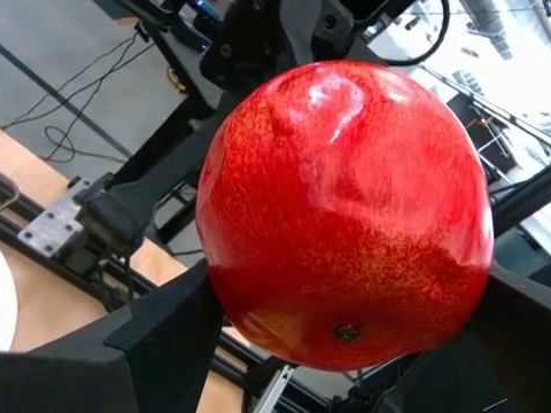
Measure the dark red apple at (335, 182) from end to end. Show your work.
Actual size ~ 7.2 cm
Endpoints: (305, 65), (381, 360)
Apparent size = sqrt((381 - 305)**2 + (360 - 65)**2) = 305 px
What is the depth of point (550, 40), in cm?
344.9
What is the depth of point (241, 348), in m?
0.706
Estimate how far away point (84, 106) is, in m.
2.213
